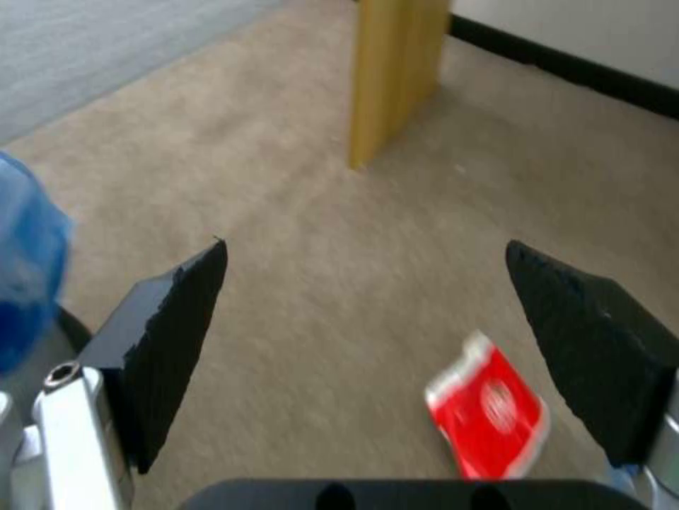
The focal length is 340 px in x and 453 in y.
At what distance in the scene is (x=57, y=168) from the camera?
2.052 ft

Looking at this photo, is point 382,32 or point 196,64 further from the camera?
point 196,64

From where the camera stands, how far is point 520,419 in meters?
0.363

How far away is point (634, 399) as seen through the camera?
2.95 inches

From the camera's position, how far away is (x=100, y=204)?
22.71 inches

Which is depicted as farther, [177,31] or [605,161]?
[177,31]

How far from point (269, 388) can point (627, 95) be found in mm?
1026

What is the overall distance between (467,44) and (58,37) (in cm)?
117.6

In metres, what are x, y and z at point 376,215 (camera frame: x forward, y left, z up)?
(0.586, -0.064, 0.050)

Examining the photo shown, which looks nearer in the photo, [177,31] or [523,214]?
[523,214]

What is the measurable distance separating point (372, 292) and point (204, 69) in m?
0.663

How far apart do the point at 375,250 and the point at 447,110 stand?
40.4cm

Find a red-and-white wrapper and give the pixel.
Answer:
(487, 414)

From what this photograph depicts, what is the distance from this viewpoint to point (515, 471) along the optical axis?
34.7 cm

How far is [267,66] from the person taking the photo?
2.872 feet

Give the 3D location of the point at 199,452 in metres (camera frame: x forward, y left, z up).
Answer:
(0.370, 0.155, -0.164)

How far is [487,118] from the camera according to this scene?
780 mm

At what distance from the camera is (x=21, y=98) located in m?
0.760
